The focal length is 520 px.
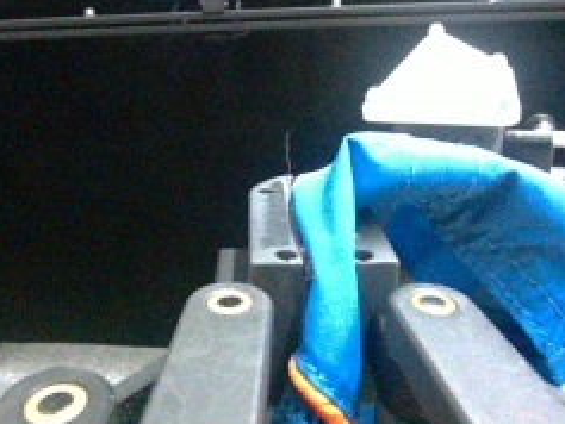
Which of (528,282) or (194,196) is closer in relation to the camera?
(528,282)

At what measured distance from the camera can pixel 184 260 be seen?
140.4 cm

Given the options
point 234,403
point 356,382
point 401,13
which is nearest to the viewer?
point 234,403

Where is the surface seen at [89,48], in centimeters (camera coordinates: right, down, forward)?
(-45.7, -38.6, 119.1)

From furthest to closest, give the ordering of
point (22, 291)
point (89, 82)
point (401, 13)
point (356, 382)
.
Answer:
1. point (22, 291)
2. point (89, 82)
3. point (401, 13)
4. point (356, 382)

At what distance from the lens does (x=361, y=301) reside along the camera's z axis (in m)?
0.083

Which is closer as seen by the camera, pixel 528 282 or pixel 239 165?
pixel 528 282

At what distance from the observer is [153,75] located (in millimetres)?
1211

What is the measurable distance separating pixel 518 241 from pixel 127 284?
142.2 centimetres

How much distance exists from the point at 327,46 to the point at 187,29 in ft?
1.057

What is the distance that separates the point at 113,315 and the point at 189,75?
28.66 inches

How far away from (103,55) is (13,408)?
49.91 inches

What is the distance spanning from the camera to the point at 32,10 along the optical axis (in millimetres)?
1205

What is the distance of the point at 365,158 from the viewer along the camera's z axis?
93 mm

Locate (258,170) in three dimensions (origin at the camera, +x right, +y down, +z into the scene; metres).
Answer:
(-0.062, -0.105, 1.298)

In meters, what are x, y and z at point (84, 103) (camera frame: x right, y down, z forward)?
(-0.484, -0.265, 1.234)

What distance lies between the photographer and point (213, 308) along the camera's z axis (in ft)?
0.242

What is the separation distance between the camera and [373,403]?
8.4 cm

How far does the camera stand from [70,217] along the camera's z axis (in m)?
1.341

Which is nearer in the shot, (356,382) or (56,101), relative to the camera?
(356,382)

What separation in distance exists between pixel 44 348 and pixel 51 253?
1.197 ft

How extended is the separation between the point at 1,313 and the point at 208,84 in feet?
2.963

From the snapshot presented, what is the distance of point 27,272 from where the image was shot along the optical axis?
55.24 inches
